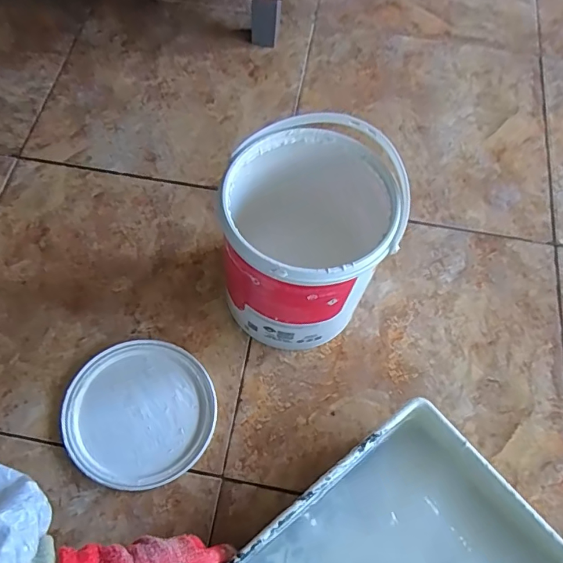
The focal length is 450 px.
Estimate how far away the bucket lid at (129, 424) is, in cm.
54.3
